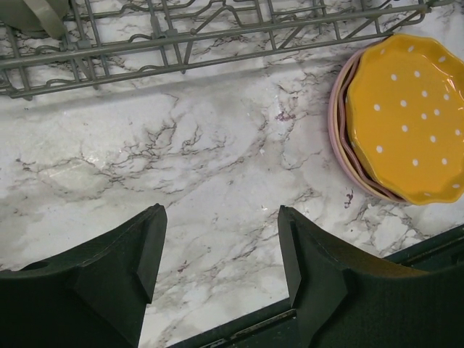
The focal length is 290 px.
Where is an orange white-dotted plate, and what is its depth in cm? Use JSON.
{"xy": [404, 103], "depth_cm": 32.7}
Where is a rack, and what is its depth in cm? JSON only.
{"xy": [118, 40], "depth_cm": 28.1}
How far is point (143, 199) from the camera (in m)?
0.288
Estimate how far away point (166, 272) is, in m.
0.295
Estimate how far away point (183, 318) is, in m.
0.300
